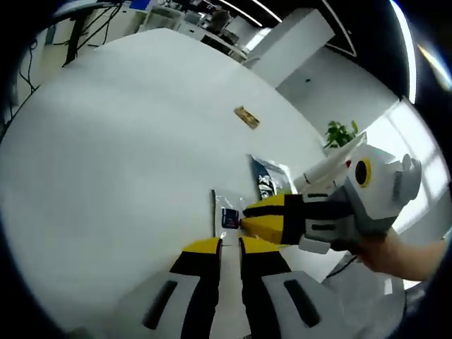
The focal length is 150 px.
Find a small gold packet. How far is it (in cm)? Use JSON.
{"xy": [246, 117], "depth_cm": 32.6}
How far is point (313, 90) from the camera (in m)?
2.500
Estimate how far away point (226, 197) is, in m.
0.169
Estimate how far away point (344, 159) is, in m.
0.221
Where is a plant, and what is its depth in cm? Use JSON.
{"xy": [340, 133], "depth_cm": 82.5}
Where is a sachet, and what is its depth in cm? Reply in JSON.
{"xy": [224, 215], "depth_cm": 15.4}
